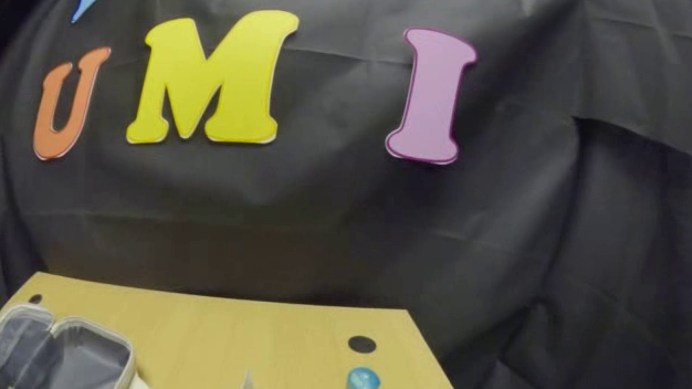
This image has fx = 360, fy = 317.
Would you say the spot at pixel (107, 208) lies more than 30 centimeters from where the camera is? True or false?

true

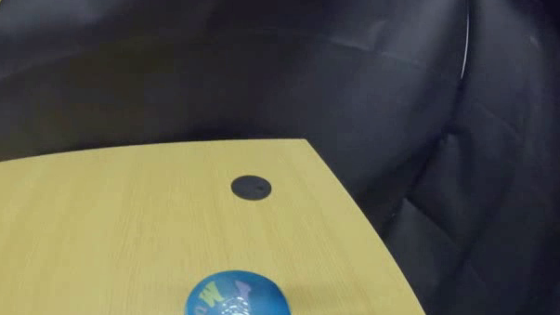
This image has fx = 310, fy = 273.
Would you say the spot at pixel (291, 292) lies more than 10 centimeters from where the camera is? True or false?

true

